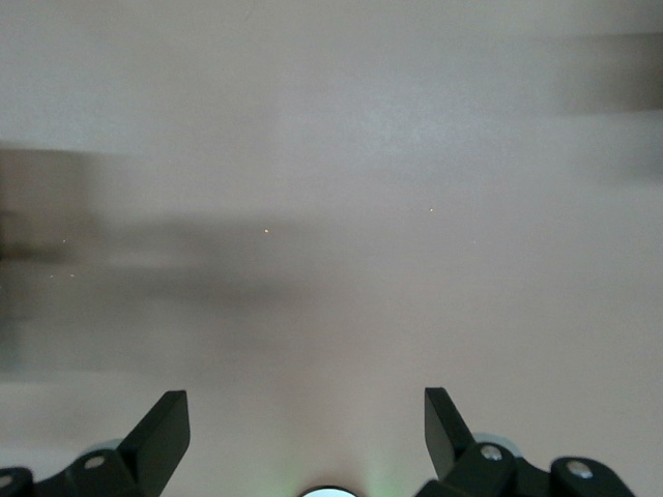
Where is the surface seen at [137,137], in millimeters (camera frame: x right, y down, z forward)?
(-284, -163, 575)

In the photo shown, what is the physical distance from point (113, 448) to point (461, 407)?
2.103 feet

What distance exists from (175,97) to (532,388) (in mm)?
709

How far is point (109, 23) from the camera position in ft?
1.784

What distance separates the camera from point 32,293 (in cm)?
63.0

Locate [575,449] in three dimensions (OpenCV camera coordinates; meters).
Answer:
(0.408, 0.338, 0.671)

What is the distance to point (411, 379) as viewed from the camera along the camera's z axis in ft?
2.128

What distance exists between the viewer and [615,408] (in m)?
0.653

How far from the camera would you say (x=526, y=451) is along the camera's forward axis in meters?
0.673

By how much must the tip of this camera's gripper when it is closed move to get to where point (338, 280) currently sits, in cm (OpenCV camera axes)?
(1.7, -1.4, 45.2)

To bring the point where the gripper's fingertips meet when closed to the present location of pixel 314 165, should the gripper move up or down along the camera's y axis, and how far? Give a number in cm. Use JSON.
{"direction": "up", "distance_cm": 18.3}

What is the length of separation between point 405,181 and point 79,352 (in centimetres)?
59.0

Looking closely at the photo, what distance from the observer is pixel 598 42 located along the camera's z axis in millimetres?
537

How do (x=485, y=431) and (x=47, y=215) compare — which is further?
(x=485, y=431)

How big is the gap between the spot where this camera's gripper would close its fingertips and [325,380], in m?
0.512

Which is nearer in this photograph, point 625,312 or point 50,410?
point 625,312

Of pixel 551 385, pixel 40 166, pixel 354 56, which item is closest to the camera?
pixel 354 56

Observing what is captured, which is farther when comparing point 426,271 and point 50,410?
point 50,410

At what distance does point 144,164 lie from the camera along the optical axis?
58.4 cm

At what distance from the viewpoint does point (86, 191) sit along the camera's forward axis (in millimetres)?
593

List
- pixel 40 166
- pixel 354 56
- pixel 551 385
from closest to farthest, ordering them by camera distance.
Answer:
pixel 354 56
pixel 40 166
pixel 551 385

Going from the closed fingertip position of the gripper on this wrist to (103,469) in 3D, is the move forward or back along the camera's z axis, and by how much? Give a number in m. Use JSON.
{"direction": "back", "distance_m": 0.064}

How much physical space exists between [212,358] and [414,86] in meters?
0.517

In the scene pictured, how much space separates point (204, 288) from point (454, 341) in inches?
15.77

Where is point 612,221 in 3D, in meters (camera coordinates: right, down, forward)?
(0.412, -0.043, 0.587)

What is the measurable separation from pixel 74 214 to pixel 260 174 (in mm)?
292

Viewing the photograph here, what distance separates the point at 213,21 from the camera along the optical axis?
1.774 ft
